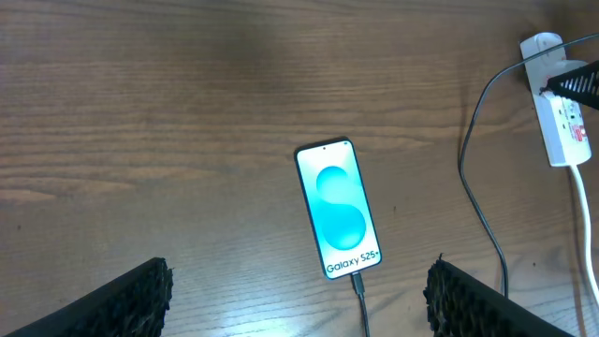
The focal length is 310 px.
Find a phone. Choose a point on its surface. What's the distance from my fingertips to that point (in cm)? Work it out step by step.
Where the fingertips would meet: at (298, 276), depth ≈ 9.5 cm
Phone: at (343, 230), depth ≈ 36.5 cm
Forward = object depth − fingertip depth = 36.5 − 9.5 = 27.0 cm
Right of the fingertips ≈ 5.1 cm
Down from the fingertips ≈ 4.1 cm
Distance = √(forward² + right² + down²) = √(27.0² + 5.1² + 4.1²) = 27.8 cm
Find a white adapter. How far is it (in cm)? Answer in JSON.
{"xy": [558, 110], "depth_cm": 45.2}
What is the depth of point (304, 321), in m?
0.35
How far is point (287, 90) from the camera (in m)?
0.38
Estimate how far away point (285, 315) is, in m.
0.35
